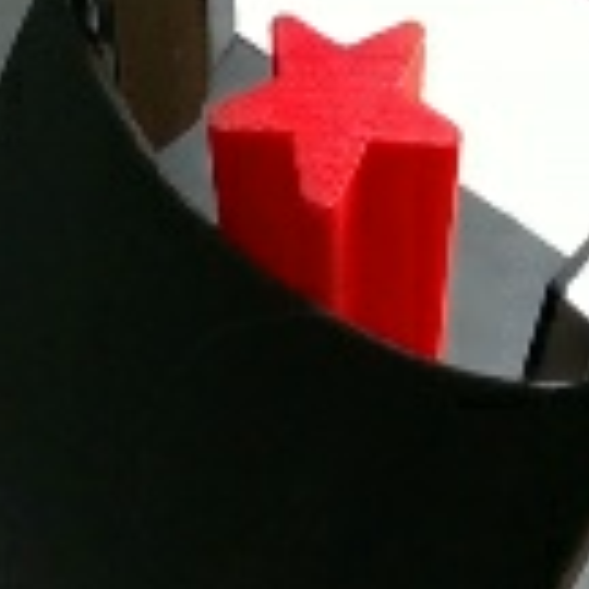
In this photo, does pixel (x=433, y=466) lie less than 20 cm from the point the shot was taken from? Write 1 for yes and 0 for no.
1
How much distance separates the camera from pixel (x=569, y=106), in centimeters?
58.8 cm
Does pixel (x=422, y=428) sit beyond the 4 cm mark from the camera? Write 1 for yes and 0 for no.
1
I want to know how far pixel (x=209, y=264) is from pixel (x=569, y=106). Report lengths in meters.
0.511 m
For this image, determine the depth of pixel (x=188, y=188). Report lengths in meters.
0.498 m
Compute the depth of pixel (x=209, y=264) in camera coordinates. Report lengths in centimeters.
12.4 cm
